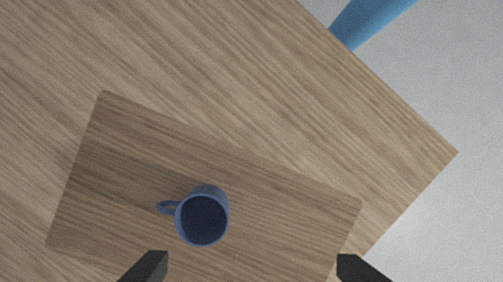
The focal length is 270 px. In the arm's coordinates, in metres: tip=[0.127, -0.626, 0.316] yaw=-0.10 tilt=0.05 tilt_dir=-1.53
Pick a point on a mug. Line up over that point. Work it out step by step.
Mug: at (199, 215)
Where the gripper would land: (237, 175)
Gap right in the picture ~ -0.065 m
Gap up in the picture ~ -0.072 m
Picture right, in the arm's axes = (cos(yaw), sin(yaw)) = (cos(-0.10), sin(-0.10)) = (0.995, -0.100)
Picture up, in the arm's axes = (-sin(yaw), cos(yaw)) = (0.100, 0.995)
Move = gap right * picture right + gap up * picture up = -0.065 * (0.995, -0.100) + (-0.072) * (0.100, 0.995) = (-0.072, -0.065) m
New position = tip + move = (0.127, -0.626) + (-0.072, -0.065) = (0.055, -0.691) m
Length of the move = sqrt((-0.072)**2 + (-0.065)**2) = 0.097 m
Lined up to begin with (within 0.02 m)? 0.097 >= 0.02, so no
